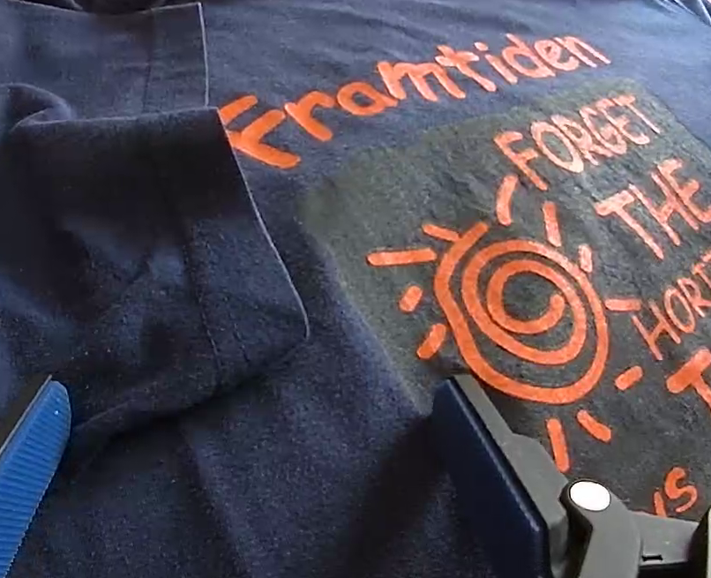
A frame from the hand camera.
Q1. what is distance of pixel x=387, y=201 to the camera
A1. Estimated at 15.3 cm.

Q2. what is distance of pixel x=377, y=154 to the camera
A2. Estimated at 16.2 cm.

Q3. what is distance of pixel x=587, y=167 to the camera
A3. Estimated at 17.8 cm.

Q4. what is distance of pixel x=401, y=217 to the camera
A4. Estimated at 15.1 cm.

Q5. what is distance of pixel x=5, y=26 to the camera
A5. Estimated at 15.8 cm.

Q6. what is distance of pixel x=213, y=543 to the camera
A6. Estimated at 9.8 cm.

